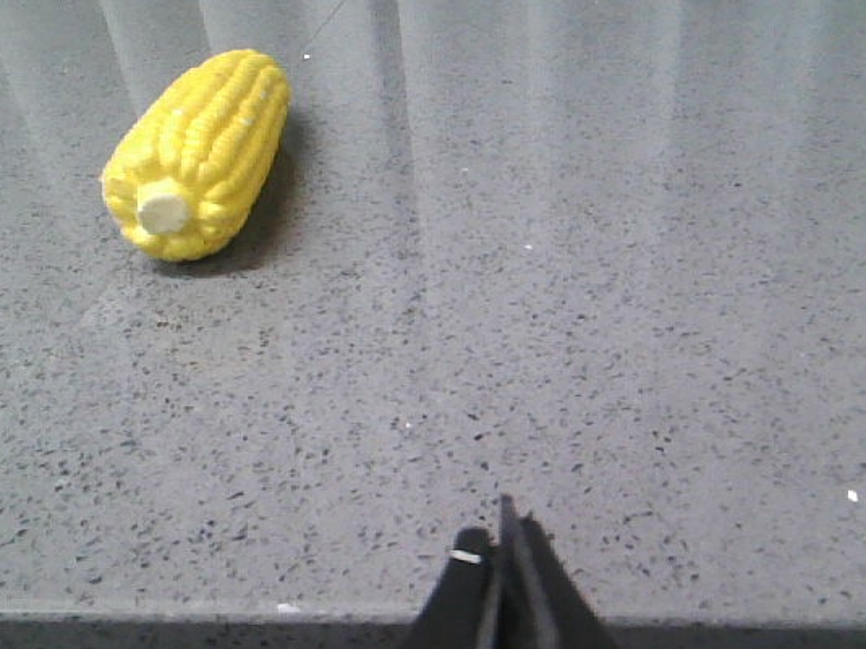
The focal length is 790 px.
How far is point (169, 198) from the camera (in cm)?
26.5
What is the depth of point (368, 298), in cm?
26.9
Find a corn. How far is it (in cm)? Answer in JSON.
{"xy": [198, 152], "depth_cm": 26.9}
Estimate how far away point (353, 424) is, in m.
0.216
